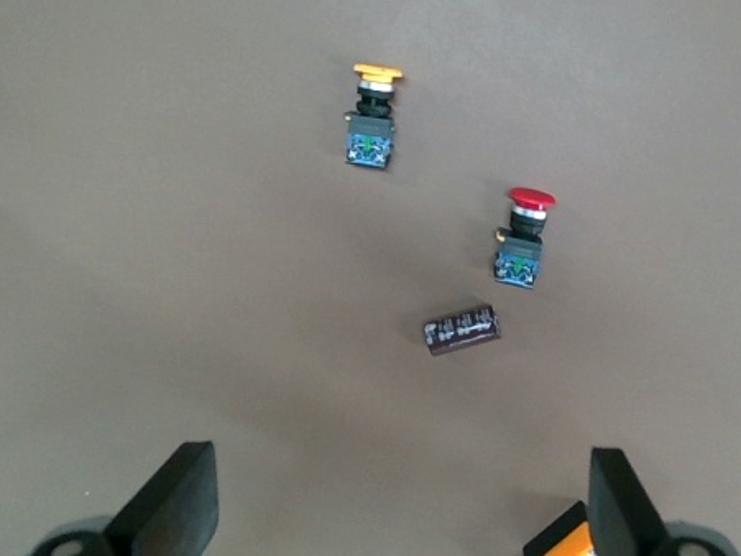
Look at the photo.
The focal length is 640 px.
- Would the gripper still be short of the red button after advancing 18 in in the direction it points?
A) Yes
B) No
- B
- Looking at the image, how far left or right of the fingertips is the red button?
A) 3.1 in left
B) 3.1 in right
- B
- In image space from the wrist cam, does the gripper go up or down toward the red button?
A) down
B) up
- B
